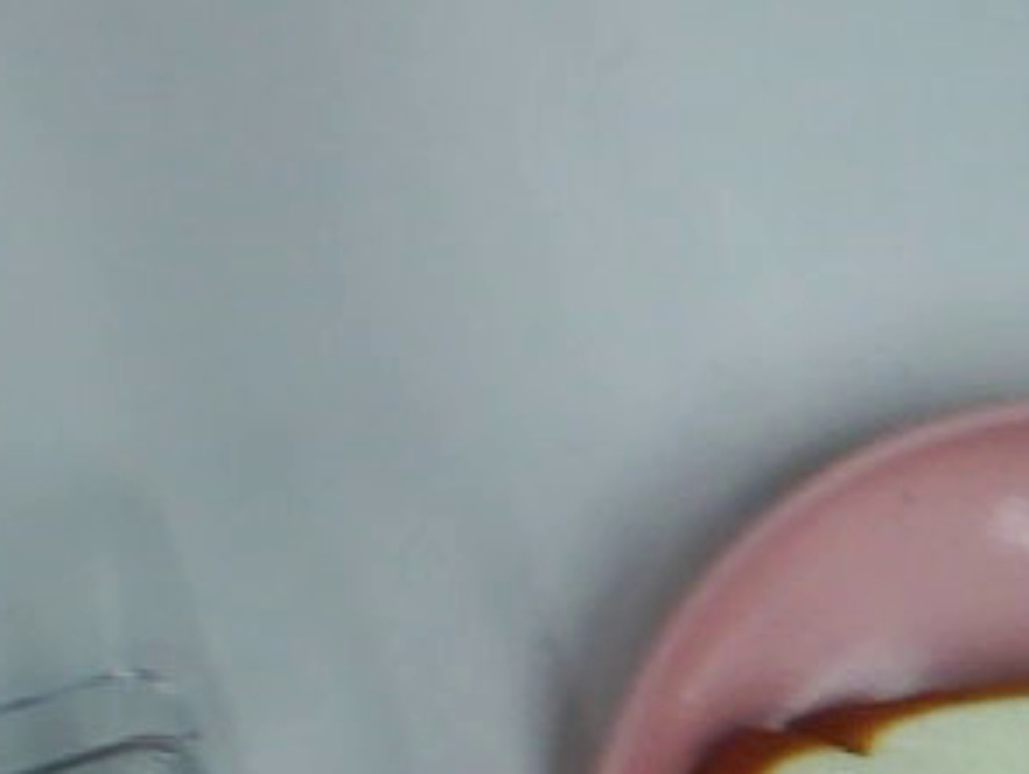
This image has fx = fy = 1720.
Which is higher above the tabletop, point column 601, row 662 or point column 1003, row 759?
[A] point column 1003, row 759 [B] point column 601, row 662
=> [A] point column 1003, row 759
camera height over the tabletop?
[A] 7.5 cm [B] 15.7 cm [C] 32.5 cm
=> [C] 32.5 cm
